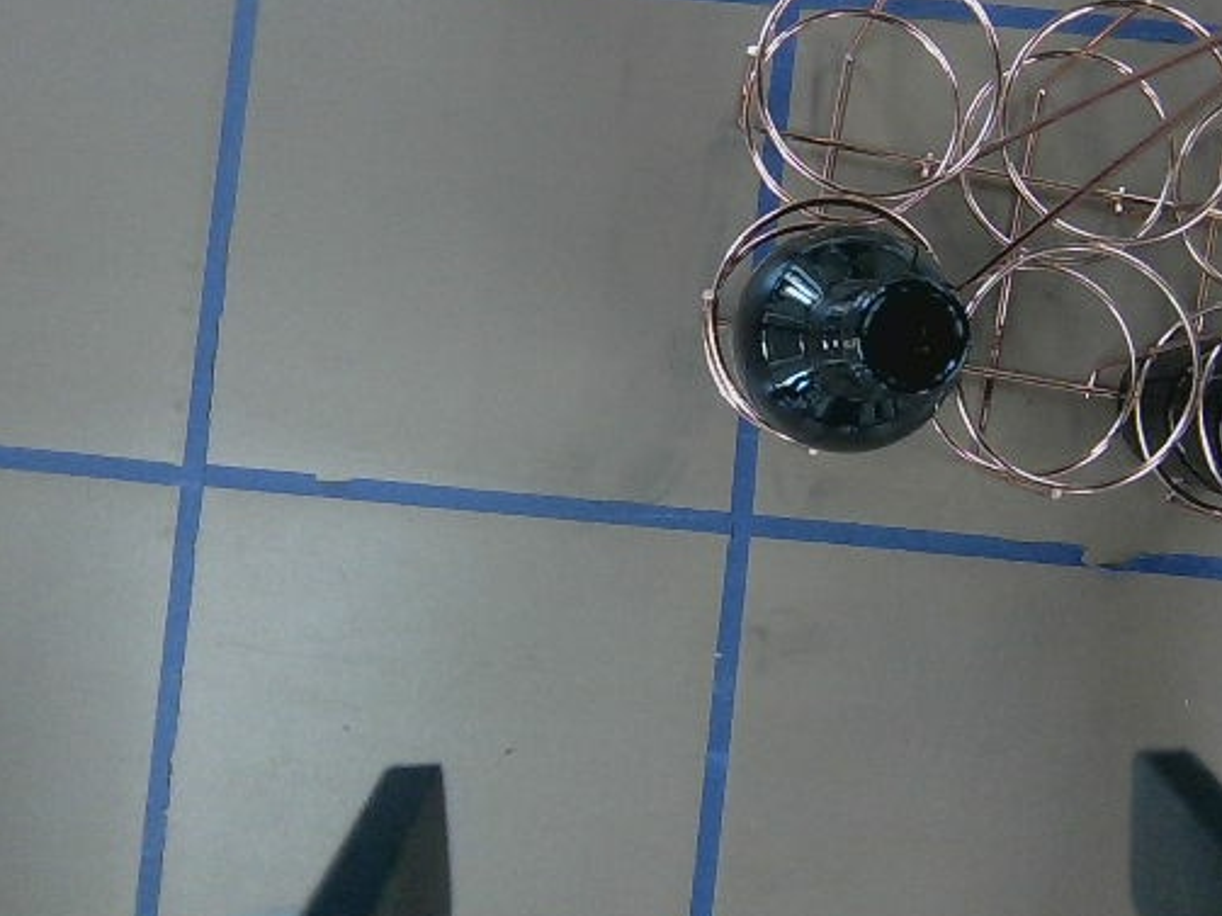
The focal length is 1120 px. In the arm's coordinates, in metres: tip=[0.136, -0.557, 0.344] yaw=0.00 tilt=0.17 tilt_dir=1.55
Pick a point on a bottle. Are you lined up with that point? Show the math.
Bottle: pixel (851, 321)
Where the gripper would land: (727, 561)
Error right in the picture ≈ 0.024 m
Error up in the picture ≈ 0.077 m
Picture right, in the arm's axes = (cos(yaw), sin(yaw)) = (cos(0.00), sin(0.00)) = (1.000, 0.000)
Picture up, in the arm's axes = (-sin(yaw), cos(yaw)) = (0.000, 1.000)
Move = error right × picture right + error up × picture up = 0.024 × (1.000, 0.000) + 0.077 × (0.000, 1.000) = (0.024, 0.077) m
Goal = tip + move = (0.136, -0.557) + (0.024, 0.077) = (0.160, -0.480) m
Length of the move = √(0.024² + 0.077²) = 0.081 m
Lined up (within 0.02 m)? 0.081 ≥ 0.02, so no
